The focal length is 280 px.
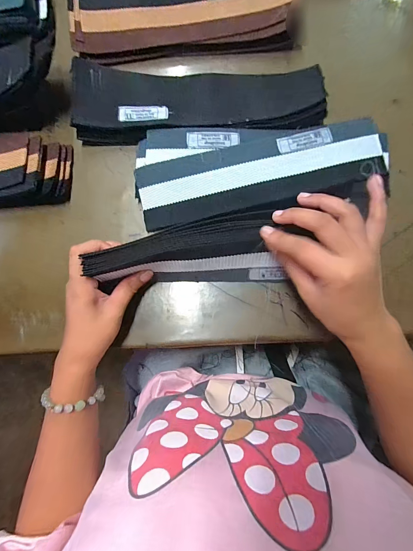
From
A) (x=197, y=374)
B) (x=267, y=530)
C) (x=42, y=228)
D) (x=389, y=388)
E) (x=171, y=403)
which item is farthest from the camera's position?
(x=197, y=374)

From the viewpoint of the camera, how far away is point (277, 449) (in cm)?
23.2

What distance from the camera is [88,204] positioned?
354 millimetres

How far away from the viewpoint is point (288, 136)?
0.325 metres

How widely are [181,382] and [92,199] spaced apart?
0.275 metres

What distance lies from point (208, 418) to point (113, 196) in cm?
28.3

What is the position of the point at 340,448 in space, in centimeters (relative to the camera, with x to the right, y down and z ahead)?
(10.9, 14.2, 22.6)

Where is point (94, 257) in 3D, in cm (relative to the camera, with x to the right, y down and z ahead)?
(-10.6, -1.7, 26.1)

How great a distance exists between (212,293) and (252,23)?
14.09 inches

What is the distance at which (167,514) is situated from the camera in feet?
0.578

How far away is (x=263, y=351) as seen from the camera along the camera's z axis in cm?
42.1

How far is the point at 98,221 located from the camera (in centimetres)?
34.7

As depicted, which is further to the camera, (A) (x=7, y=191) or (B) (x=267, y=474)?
(A) (x=7, y=191)

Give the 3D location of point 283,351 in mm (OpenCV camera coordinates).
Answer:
(119, 118, 426)

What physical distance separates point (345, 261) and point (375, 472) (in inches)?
6.31

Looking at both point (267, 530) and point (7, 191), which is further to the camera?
point (7, 191)

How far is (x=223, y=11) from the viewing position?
0.360 m

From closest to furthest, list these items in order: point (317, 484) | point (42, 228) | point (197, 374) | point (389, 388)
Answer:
1. point (317, 484)
2. point (389, 388)
3. point (42, 228)
4. point (197, 374)

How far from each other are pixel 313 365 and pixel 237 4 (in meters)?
0.512

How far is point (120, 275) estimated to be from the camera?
300 millimetres

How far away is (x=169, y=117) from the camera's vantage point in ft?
1.103

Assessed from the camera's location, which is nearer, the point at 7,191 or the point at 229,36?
the point at 7,191

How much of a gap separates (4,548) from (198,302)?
0.292 m
